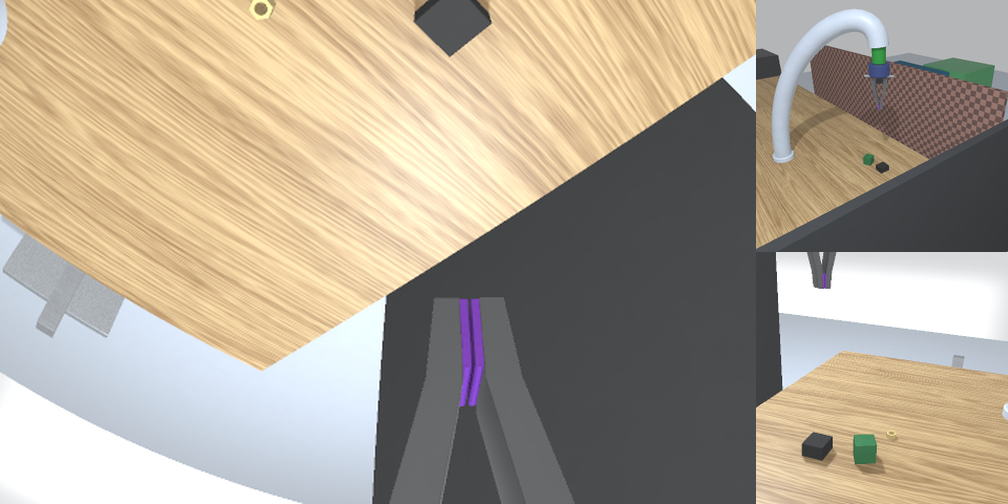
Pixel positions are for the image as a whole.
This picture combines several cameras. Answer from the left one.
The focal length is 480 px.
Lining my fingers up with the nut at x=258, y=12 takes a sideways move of 134 millimeters to the left.
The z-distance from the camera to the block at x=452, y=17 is 299 millimeters.
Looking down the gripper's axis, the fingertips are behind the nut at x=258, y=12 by 261 millimeters.
